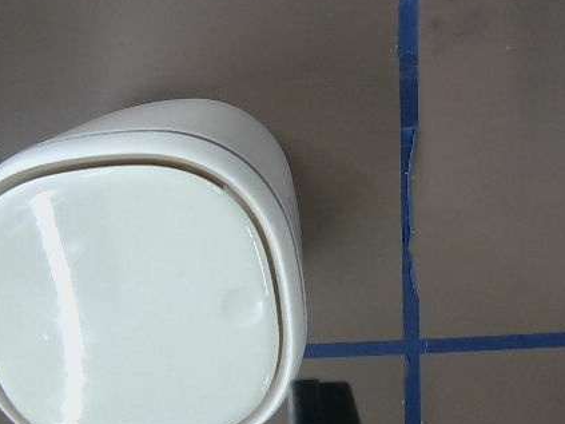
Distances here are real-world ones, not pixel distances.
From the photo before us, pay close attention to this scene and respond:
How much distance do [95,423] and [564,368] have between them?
0.937 ft

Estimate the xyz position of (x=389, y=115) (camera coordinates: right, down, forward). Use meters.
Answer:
(0.059, -0.053, 0.340)

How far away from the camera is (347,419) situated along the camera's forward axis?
137 mm

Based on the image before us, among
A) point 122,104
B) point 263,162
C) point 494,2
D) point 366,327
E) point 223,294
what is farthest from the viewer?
point 366,327

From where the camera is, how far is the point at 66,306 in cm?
23.1

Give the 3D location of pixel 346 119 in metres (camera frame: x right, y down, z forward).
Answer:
(0.036, -0.051, 0.342)

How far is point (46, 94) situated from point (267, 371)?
8.17 inches

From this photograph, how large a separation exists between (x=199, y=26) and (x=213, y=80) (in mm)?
30

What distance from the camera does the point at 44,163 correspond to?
0.702 feet

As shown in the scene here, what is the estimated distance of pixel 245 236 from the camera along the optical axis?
0.220 m

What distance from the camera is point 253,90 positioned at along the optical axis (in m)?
0.338

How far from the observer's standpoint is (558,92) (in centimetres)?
33.3

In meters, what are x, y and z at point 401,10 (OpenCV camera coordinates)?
(0.062, -0.106, 0.322)

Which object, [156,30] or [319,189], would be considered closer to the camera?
[156,30]

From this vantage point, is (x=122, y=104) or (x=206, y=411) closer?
(x=206, y=411)

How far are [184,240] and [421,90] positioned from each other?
176 millimetres

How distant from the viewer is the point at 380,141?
34.5cm

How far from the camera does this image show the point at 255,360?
23.7 cm

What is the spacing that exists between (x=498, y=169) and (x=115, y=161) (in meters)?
0.224

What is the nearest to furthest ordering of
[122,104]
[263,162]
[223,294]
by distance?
[223,294] → [263,162] → [122,104]

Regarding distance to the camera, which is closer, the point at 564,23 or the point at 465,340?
the point at 564,23

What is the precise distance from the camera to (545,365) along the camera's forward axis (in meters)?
0.386

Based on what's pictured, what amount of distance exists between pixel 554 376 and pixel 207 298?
0.865 feet
